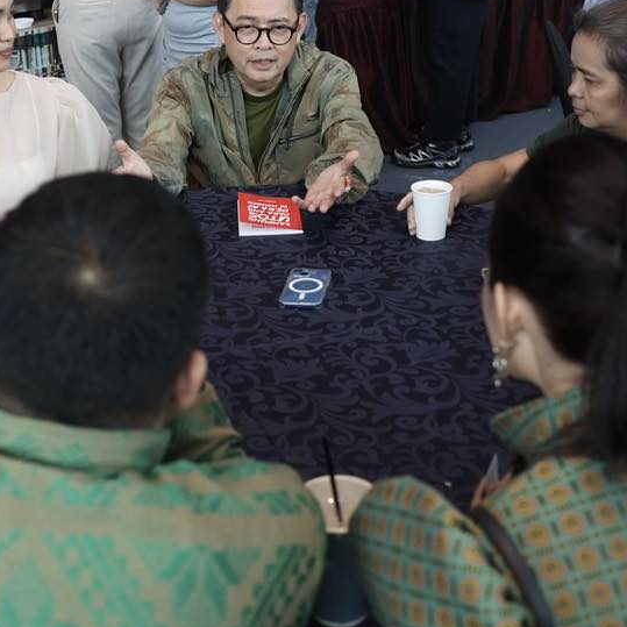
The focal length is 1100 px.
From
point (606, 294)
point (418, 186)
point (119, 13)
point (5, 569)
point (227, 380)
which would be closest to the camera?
point (5, 569)

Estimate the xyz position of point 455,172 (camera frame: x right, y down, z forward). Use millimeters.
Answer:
(586, -585, 4644)

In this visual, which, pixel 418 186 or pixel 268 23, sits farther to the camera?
pixel 268 23

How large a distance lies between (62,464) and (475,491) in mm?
634

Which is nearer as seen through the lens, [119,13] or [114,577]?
[114,577]

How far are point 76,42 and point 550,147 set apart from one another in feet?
10.0

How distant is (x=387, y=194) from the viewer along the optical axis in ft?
7.87

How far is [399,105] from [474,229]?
2805 mm

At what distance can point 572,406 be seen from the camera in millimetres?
1063

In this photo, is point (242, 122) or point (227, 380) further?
point (242, 122)

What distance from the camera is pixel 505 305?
1.12 m

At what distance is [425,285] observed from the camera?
1.97 meters

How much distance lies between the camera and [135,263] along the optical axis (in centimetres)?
93

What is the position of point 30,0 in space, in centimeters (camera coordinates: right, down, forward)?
(-116, -129, 446)

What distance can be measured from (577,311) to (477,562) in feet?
0.87

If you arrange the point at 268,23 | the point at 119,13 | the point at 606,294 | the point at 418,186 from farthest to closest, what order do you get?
the point at 119,13
the point at 268,23
the point at 418,186
the point at 606,294

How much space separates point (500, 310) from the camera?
1127 mm

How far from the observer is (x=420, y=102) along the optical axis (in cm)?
492

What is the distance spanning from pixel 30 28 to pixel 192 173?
2.01 metres

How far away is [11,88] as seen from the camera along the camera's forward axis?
8.61 ft

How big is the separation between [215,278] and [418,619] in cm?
112

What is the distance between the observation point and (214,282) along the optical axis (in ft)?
6.54

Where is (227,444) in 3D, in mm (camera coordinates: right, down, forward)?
(-96, 146, 1217)
